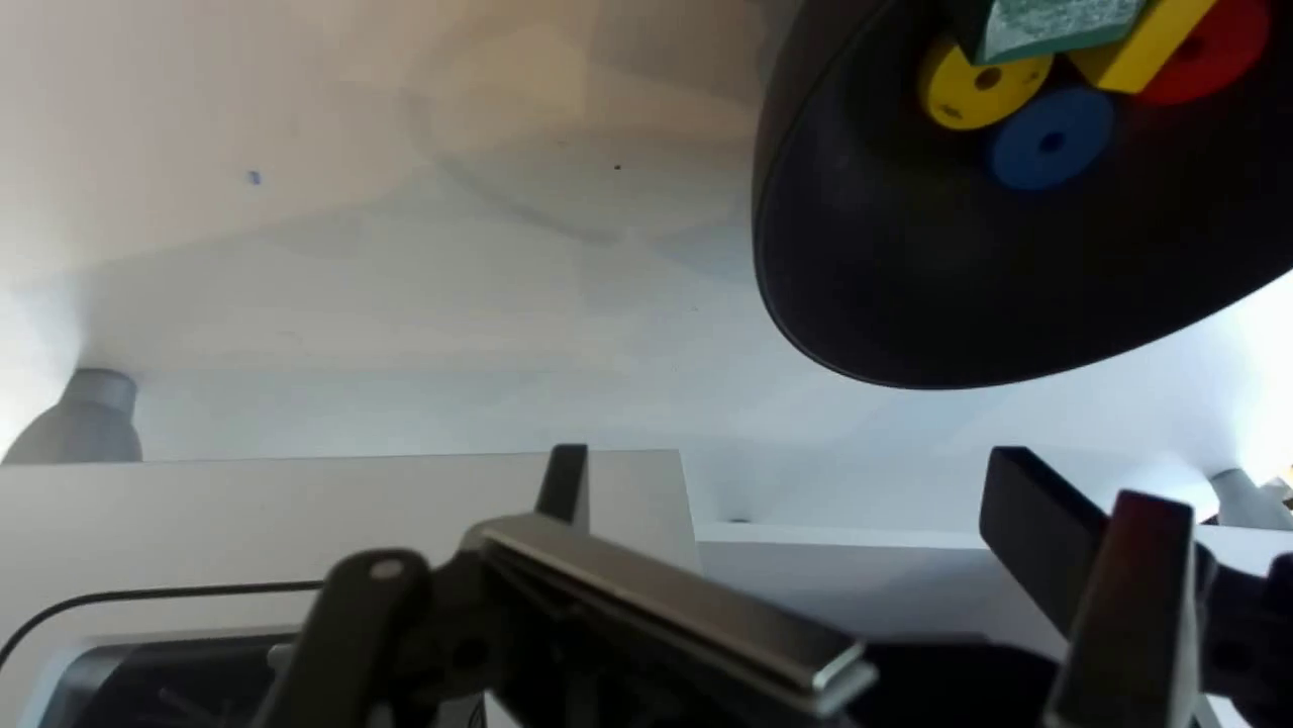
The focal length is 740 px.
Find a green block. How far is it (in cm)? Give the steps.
Pixel: (1003, 28)
Endpoints: (953, 32), (1127, 32)
Span in the image = 1127 - 953 = 174 px
Physical span: about 4.1 cm
Distance = focal length * physical span / span in the image = 740 * 4.1 / 174 = 17.4 cm
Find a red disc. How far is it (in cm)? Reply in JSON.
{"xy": [1223, 47], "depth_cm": 19.2}
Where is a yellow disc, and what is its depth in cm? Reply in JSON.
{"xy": [972, 94], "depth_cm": 20.5}
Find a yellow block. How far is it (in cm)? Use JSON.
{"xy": [1119, 67], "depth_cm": 18.5}
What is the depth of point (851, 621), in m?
0.43
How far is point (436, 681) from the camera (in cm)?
11.2
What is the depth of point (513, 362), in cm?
31.9
